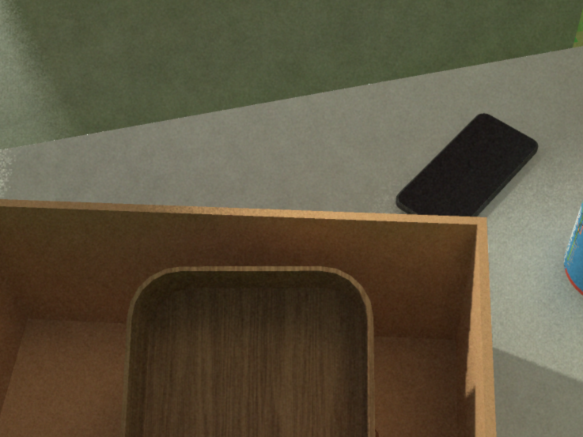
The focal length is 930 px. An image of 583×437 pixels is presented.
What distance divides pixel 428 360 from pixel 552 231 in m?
0.175

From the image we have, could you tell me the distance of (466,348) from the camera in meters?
0.682

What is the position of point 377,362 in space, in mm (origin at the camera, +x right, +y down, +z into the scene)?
(71, 118, 765)

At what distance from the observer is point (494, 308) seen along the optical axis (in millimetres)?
791

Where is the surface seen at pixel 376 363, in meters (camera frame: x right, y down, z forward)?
(0.070, 0.119, 0.764)

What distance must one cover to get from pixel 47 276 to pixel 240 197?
0.680 feet

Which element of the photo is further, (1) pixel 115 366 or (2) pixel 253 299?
(1) pixel 115 366

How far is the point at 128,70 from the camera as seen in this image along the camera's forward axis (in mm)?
1225

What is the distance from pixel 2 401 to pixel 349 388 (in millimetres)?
300

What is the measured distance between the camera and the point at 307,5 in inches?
46.95

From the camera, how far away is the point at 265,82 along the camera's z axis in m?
1.291

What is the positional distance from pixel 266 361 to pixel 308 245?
8.9 cm

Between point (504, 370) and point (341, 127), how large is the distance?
0.295 m

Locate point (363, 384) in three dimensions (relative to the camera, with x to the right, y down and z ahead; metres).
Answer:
(0.050, 0.116, 0.647)

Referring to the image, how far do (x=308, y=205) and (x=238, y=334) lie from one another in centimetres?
23.1

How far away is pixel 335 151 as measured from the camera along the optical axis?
2.957 feet

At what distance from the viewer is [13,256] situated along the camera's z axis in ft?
2.375

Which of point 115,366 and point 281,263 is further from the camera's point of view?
point 115,366

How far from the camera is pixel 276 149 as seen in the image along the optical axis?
0.907 meters

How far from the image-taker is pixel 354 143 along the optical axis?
90.6 centimetres
